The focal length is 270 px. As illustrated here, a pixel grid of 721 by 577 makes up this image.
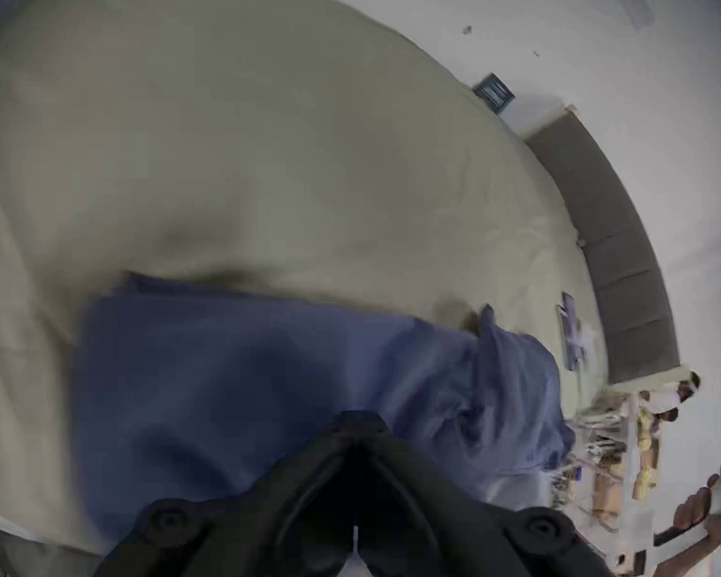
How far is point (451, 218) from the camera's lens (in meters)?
0.29

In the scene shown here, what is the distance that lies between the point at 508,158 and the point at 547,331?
0.45 metres

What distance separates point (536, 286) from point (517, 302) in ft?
0.39

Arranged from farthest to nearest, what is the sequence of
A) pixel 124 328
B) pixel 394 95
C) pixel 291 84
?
pixel 394 95, pixel 291 84, pixel 124 328

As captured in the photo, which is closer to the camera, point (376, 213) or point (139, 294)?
point (139, 294)

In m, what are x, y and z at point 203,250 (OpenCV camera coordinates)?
(-0.084, -0.021, 0.129)

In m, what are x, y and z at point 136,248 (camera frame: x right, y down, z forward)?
(-0.115, -0.022, 0.107)

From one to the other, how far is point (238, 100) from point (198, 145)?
6.5cm

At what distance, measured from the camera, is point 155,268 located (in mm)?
110

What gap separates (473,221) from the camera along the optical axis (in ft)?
1.07

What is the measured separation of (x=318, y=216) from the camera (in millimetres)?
178

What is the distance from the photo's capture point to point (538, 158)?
940mm

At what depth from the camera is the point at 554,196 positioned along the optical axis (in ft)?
2.50

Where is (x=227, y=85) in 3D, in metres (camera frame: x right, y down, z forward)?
(-0.112, -0.174, 0.170)

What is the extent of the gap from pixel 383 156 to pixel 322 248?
13.8 cm

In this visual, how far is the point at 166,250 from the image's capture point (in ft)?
0.38

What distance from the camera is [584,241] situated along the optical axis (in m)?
0.73

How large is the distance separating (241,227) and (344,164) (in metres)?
0.11

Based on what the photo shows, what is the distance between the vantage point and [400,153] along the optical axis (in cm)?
27.1

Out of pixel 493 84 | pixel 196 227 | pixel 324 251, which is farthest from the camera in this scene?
pixel 493 84

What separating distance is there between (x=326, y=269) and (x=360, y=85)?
11.02 inches
